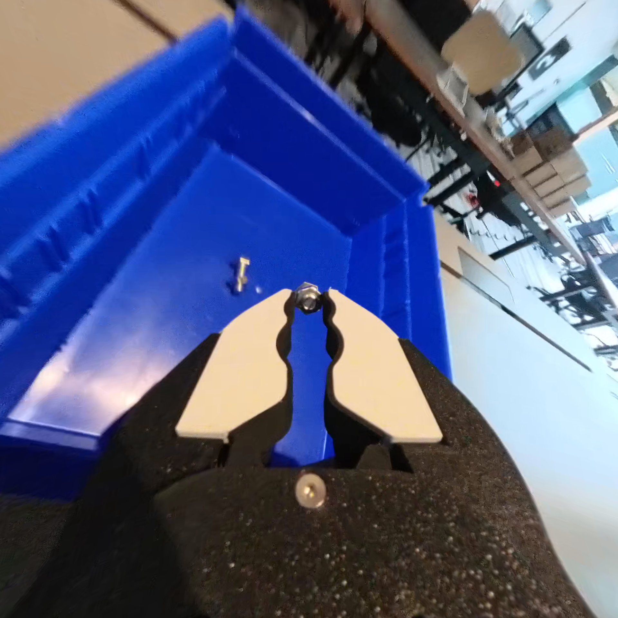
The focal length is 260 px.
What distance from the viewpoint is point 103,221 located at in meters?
0.127

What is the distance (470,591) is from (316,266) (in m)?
0.254

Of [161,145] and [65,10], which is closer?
[161,145]

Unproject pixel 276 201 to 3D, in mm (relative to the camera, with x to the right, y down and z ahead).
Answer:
(-35, -115, 278)

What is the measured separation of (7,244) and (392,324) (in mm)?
212

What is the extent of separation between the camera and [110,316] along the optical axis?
0.517ft

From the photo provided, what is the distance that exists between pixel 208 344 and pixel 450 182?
12.626ft

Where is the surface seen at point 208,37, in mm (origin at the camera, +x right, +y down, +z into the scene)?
(-59, -160, 153)

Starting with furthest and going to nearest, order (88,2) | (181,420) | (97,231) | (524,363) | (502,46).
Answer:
(502,46)
(524,363)
(88,2)
(97,231)
(181,420)

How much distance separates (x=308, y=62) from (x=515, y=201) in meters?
1.614

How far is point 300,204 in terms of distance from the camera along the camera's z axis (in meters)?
0.298

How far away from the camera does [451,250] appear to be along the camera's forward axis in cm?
58.8

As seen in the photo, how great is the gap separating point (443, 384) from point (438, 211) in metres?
2.887

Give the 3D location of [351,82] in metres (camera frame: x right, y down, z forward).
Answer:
(0.329, -1.744, 1.997)

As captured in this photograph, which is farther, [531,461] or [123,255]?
[531,461]

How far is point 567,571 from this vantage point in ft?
1.234

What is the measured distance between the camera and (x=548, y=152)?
178.2 centimetres

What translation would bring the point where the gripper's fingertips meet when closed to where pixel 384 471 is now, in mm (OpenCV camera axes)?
(15, 43, -92)

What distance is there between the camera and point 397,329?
206 millimetres

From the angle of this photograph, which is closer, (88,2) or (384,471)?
(384,471)

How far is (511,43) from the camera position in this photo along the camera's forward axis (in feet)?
3.900

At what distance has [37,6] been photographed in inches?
8.21

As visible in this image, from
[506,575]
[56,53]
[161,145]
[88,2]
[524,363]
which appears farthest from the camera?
[524,363]

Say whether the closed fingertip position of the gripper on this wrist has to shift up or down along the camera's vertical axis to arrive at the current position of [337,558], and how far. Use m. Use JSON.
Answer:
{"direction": "down", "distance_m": 0.050}

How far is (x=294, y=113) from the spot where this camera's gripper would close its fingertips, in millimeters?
182

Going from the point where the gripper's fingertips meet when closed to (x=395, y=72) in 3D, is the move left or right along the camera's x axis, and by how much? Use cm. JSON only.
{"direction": "right", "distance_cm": 42.8}

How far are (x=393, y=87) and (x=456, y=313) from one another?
1426 mm
